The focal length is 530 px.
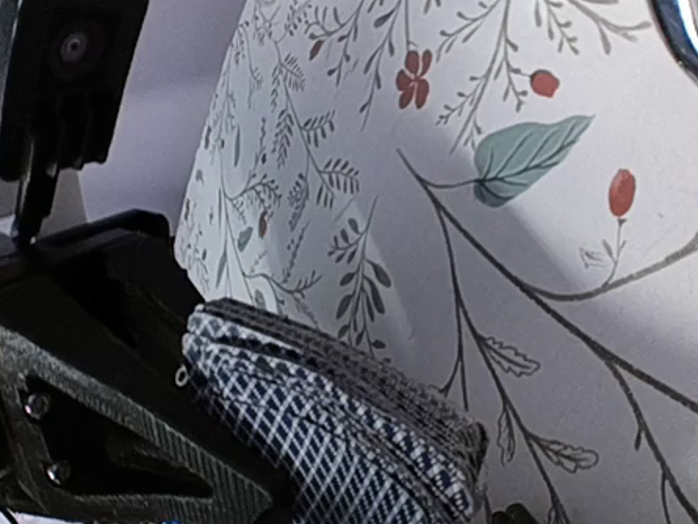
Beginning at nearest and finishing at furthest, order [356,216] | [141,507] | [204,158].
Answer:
1. [141,507]
2. [356,216]
3. [204,158]

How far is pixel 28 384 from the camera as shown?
106mm

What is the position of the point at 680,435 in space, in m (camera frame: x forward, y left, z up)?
(0.067, -0.050, -0.027)

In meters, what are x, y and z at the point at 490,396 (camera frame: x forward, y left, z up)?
(0.106, -0.029, -0.028)

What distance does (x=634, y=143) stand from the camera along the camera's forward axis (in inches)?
3.14

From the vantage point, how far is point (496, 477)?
10.1cm

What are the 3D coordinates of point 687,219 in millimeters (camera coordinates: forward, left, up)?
(70, -52, 6)

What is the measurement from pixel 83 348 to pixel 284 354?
0.047 metres

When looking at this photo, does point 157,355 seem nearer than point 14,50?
No

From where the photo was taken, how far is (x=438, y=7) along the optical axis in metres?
0.132

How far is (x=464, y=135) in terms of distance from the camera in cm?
12.1

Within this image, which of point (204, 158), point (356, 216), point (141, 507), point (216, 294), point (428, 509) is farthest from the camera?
point (204, 158)

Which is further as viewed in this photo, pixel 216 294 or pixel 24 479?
pixel 216 294

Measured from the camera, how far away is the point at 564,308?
0.299 ft

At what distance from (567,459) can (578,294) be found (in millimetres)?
30

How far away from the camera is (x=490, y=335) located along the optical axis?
0.108m

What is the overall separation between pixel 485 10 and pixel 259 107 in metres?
0.166

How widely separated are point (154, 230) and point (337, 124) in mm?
72

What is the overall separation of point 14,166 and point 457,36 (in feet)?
0.365

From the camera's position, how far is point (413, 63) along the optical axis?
0.464 ft

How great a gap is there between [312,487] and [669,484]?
0.201 feet

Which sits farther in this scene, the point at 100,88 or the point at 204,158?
the point at 204,158

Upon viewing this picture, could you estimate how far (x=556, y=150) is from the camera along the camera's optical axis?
95 millimetres
